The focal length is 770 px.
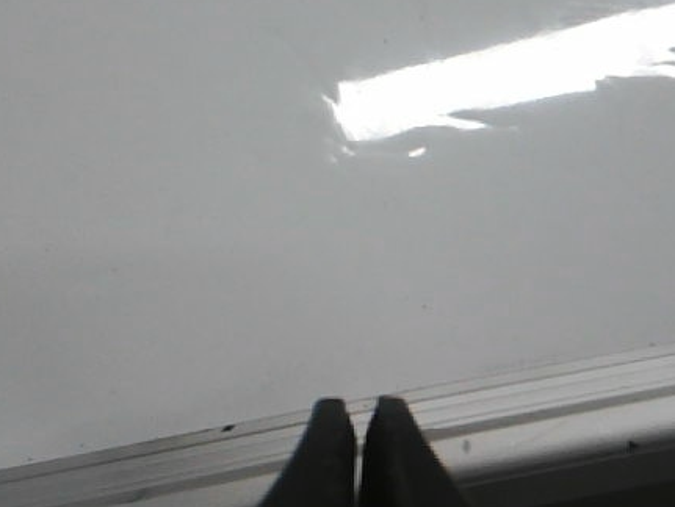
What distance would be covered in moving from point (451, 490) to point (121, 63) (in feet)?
0.436

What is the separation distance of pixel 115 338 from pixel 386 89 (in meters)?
0.083

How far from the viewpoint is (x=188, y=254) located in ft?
0.558

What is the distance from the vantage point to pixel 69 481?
156mm

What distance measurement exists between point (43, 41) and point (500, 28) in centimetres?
10.7

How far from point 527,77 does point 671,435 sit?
8.5cm

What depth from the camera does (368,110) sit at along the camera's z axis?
0.179 metres

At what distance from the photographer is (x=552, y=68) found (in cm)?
18.1

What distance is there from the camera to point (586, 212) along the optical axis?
0.171 metres

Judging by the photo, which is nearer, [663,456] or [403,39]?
[663,456]

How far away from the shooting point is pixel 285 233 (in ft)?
0.561

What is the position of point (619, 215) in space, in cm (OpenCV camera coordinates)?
(6.3, -0.9, 17.1)

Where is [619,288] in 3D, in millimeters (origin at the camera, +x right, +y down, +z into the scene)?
(61, 8, 167)

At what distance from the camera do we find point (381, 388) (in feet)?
0.537

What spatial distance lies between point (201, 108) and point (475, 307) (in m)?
0.077

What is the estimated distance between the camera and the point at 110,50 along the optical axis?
181 mm

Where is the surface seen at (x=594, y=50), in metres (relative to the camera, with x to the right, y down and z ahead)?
(0.061, -0.048, 0.181)

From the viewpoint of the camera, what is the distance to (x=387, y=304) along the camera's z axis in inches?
6.58

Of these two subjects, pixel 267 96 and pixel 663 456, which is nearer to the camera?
pixel 663 456

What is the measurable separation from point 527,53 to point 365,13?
0.040 m
